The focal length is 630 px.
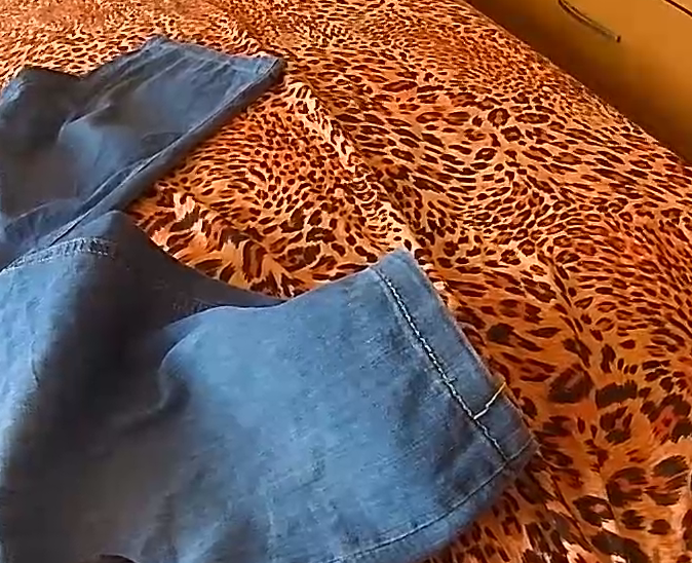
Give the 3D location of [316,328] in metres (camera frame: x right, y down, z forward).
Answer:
(-0.011, 0.018, 0.247)

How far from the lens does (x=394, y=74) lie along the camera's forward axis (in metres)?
0.56

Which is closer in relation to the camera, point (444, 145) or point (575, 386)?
point (575, 386)

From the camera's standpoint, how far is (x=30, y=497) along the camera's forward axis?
9.86 inches

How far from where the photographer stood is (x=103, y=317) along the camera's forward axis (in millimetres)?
307

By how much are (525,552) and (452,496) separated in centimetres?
5.1

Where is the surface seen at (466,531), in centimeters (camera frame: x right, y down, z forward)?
(5.1, 10.6, 25.1)

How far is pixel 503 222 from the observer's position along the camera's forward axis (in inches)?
15.70

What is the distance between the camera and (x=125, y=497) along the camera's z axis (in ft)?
0.89

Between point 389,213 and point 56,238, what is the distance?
0.734 ft

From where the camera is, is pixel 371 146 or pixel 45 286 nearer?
pixel 45 286

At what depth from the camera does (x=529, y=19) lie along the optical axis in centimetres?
97.9

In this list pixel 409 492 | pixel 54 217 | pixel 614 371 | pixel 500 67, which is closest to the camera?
pixel 409 492

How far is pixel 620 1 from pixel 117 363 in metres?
0.78

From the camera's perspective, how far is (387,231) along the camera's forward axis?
388mm

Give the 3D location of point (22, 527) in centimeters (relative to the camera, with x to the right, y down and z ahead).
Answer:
(-14.9, 10.3, 24.1)

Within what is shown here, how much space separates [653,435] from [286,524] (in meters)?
0.18

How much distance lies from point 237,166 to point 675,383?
32.6cm

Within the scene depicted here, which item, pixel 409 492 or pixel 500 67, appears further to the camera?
pixel 500 67

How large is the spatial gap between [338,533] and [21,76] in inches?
19.93

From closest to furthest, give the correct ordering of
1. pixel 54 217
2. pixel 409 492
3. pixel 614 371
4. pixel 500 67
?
pixel 409 492, pixel 614 371, pixel 54 217, pixel 500 67

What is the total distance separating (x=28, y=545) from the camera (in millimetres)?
239

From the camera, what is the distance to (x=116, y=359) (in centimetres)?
31.0
